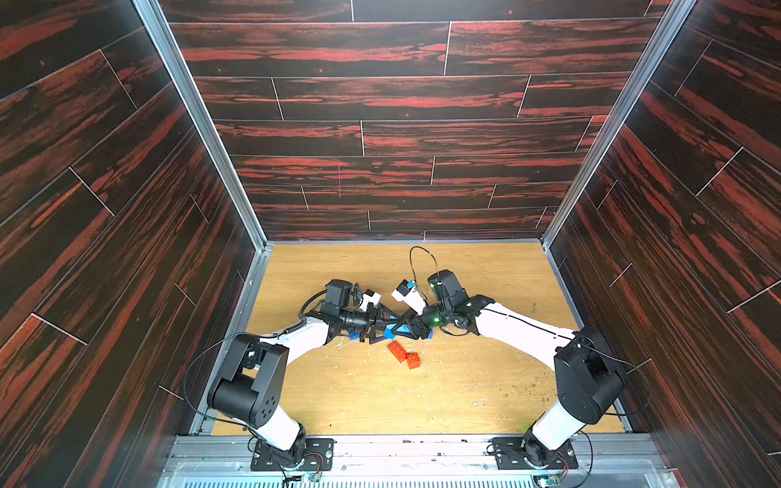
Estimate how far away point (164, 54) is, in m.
0.724
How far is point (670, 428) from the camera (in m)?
0.720
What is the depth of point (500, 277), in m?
1.118
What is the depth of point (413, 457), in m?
0.761
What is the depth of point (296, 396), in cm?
84.7
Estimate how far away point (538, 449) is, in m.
0.653
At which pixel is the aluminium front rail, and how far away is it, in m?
(360, 460), 0.752 m
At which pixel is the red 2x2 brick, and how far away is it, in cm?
(413, 360), 87.3 cm
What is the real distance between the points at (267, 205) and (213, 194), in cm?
19.4
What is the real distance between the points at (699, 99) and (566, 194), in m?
0.445
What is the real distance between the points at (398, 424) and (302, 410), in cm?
26.8
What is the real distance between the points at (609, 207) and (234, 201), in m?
1.229
